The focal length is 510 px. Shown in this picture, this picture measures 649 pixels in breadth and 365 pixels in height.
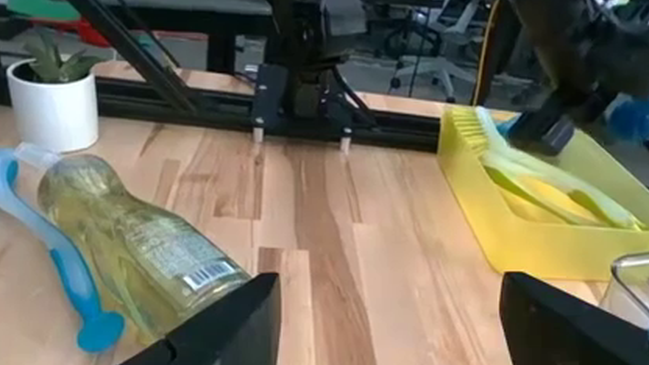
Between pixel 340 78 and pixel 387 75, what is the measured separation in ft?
9.478

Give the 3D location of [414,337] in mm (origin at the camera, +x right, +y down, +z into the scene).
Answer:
(69, 119, 379)

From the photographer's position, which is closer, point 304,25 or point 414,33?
point 304,25

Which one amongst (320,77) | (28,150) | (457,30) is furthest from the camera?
(457,30)

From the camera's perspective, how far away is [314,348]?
1.169ft

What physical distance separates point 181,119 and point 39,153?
0.212 m

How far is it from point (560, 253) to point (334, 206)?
22.2 centimetres

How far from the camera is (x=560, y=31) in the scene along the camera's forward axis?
412mm

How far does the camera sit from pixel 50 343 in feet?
1.078

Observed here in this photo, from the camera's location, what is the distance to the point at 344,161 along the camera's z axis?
0.607m

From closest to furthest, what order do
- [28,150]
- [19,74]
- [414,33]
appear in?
[28,150] < [19,74] < [414,33]

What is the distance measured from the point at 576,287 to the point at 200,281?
35.0cm

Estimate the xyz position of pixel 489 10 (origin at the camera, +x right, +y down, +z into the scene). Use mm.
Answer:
(947, -988, 2872)

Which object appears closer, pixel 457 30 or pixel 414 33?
pixel 457 30

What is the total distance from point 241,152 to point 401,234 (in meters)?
0.214

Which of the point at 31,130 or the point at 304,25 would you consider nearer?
the point at 31,130

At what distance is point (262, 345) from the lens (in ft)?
0.291

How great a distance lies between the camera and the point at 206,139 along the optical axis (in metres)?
0.600

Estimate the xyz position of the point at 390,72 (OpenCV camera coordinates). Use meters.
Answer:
(0.465, -0.760, 3.505)

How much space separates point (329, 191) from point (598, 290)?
28.3 cm

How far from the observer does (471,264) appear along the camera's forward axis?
0.468 m

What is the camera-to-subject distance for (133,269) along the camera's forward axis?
0.322 metres

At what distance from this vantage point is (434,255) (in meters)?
0.474
